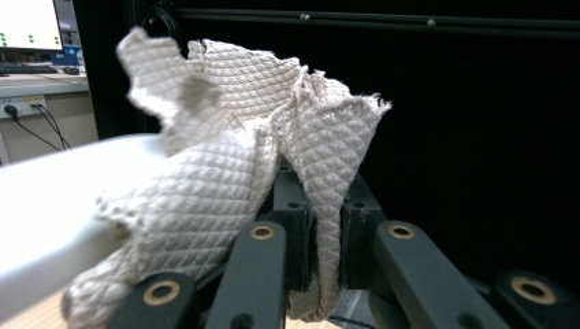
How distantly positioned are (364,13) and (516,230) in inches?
29.71

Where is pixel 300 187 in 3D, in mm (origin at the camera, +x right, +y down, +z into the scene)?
(3, 7, 90)

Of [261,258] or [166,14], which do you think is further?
[166,14]

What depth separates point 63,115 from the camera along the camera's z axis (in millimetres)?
1398

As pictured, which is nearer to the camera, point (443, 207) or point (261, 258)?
point (261, 258)

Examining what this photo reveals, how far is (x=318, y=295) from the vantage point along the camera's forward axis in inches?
3.52

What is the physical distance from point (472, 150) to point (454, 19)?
13.71 inches

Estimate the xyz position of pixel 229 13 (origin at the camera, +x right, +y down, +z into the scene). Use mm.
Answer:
(-215, -544, 1057)

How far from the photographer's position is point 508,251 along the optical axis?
84.8 centimetres

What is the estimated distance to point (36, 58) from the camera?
1535 millimetres

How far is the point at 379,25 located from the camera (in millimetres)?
833

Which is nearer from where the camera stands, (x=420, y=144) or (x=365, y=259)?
(x=365, y=259)

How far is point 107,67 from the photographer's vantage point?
121.8 centimetres

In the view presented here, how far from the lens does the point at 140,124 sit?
4.432 feet

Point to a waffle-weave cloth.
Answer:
[238,170]

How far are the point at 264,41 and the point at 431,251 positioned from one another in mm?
1080

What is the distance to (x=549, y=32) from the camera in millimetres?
677

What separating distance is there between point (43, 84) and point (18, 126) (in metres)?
0.209
